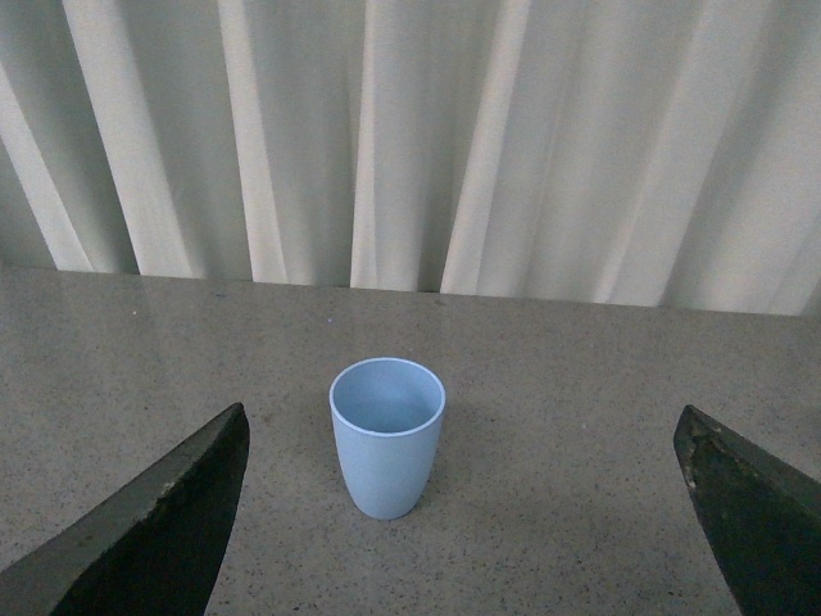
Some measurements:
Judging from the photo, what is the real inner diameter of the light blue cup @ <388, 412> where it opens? ~3 inches
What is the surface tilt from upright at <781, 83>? ~3 deg
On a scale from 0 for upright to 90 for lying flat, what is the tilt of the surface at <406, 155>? ~4 deg
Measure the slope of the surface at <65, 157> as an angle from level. ~89 deg
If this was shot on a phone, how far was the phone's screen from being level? ~59 deg
